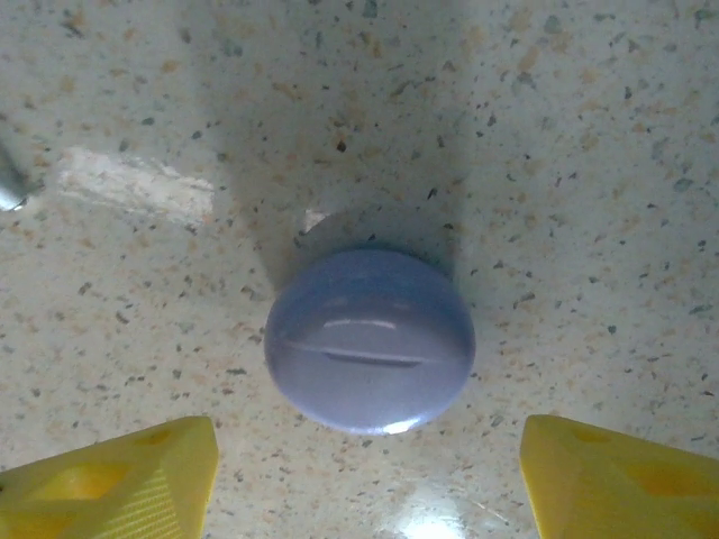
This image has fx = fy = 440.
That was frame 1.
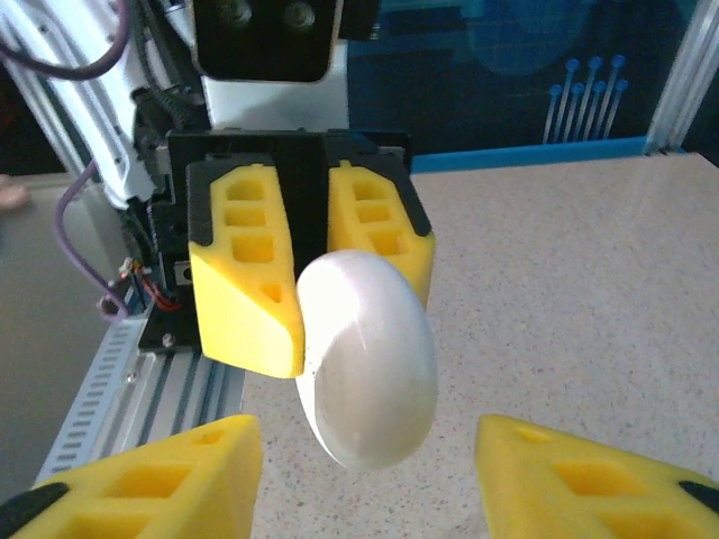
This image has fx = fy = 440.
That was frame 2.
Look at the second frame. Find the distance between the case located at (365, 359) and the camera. 8.2 centimeters
